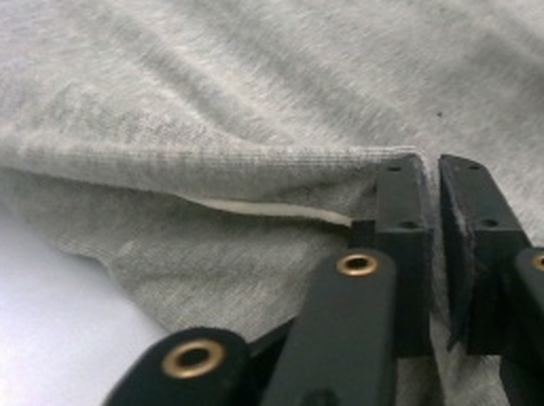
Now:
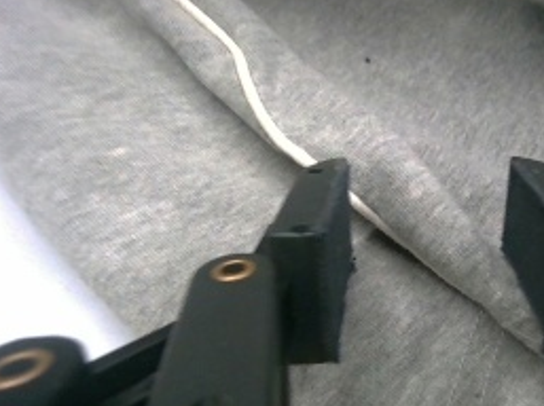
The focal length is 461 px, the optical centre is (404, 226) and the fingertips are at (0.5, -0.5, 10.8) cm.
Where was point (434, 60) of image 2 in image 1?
[493, 122]
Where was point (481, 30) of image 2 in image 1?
[528, 104]
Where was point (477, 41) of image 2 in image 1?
[525, 112]
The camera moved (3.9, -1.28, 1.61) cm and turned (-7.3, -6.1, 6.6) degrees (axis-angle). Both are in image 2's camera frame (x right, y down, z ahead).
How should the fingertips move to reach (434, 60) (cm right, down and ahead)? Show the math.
Same point in image 1: (493, 122)
Lens distortion: small
Without the rotation = (493, 122) rotated by (7.3, 6.1, -6.6) degrees = (533, 41)
Disparity in x = 533 - 434 = 99 px
Pixels from centre = 533 - 404 = 129 px
Depth = (focal length · move right - pixels from centre · move ahead) / disparity = (461 · 3.9 - 129 · 1.61) / 99 = (1797.9 - 207.69) / 99 = 1590.21 / 99 = 16.1 cm
Right of the camera = (x - centre x) · depth / focal length = (434 - 404) · 16.1 / 461 = 1.0 cm
Down from the camera = (y - centre y) · depth / focal length = (60 - 226) · 16.1 / 461 = -5.8 cm
From the fingertips = (right, down, depth) - fingertips = (1.0, -5.8, 16.1) - (0.5, -0.5, 10.8) = (0.5, -5.3, 5.3) cm
Would the fingertips close on that exact spot? no
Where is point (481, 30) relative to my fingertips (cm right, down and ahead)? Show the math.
Same point in image 1: (528, 104)
Lens distortion: small
Without the rotation = (528, 104) rotated by (7.3, 6.1, -6.6) degrees = (570, 15)
Disparity in x = 570 - 481 = 89 px
Pixels from centre = 570 - 404 = 166 px
Depth = (focal length · move right - pixels from centre · move ahead) / disparity = (461 · 3.9 - 166 · 1.61) / 89 = (1797.9 - 267.26) / 89 = 1530.64 / 89 = 17.2 cm
Right of the camera = (x - centre x) · depth / focal length = (481 - 404) · 17.2 / 461 = 2.9 cm
Down from the camera = (y - centre y) · depth / focal length = (30 - 226) · 17.2 / 461 = -7.3 cm
From the fingertips = (right, down, depth) - fingertips = (2.9, -7.3, 17.2) - (0.5, -0.5, 10.8) = (2.4, -6.8, 6.4) cm
Would the fingertips close on that exact spot? no
